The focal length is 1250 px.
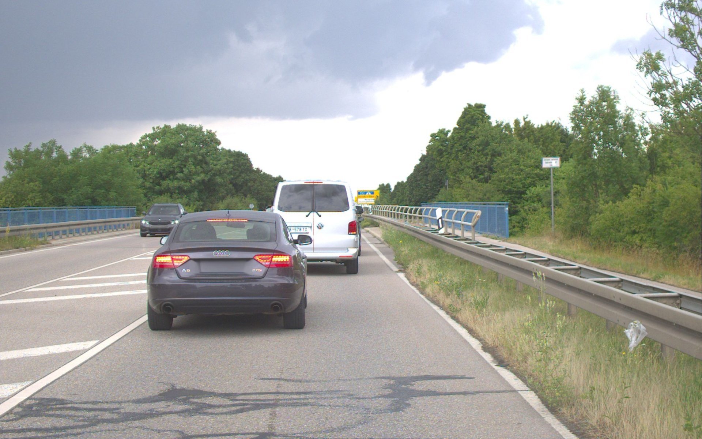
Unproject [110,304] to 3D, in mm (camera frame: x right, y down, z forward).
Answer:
(-3547, 1324, 18621)

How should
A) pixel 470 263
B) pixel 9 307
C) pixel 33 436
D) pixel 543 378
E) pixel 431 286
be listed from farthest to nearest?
pixel 470 263 > pixel 431 286 > pixel 9 307 > pixel 543 378 > pixel 33 436

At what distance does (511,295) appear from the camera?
16739 mm

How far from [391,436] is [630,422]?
5.07ft

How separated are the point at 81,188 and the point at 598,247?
4258 centimetres

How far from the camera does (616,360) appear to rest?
32.7 ft

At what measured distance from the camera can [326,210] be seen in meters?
25.4

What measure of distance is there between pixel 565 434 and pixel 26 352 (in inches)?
254

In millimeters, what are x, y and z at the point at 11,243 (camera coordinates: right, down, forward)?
(-10230, 845, 38054)

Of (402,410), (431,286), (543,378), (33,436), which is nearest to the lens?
(33,436)

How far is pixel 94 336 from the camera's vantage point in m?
14.2

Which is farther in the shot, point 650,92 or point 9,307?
point 650,92

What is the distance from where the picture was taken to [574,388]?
9.14 metres

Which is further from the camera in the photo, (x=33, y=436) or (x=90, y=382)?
(x=90, y=382)

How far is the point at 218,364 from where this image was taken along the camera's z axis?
38.5 feet

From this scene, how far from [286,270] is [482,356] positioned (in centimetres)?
267

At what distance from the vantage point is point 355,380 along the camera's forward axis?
10.8 m

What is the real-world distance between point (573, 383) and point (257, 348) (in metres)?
4.76

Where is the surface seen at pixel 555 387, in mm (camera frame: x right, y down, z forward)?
(1468, 1216, 8882)

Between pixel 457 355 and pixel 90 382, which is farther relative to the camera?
pixel 457 355

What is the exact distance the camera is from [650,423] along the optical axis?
7.78 metres

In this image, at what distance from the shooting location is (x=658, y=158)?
3982cm

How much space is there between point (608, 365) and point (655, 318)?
71 cm
